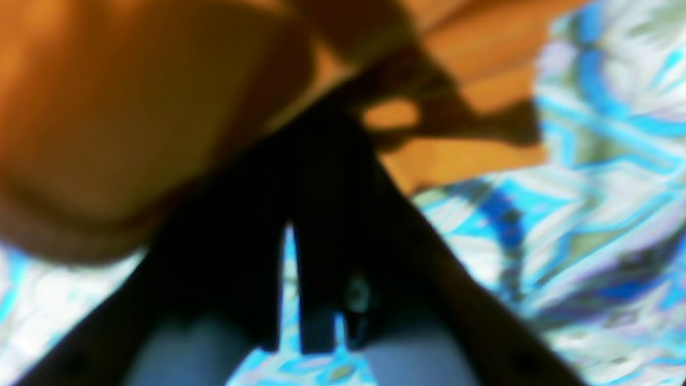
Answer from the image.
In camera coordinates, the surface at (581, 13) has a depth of 14 cm.
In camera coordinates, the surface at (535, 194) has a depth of 19 cm.
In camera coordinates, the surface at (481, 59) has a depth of 14 cm.
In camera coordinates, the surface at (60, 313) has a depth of 20 cm.
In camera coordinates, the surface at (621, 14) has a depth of 15 cm.
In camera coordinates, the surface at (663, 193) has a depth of 20 cm.
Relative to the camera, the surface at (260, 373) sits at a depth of 25 cm.
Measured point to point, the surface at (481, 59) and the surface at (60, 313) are 18 cm apart.
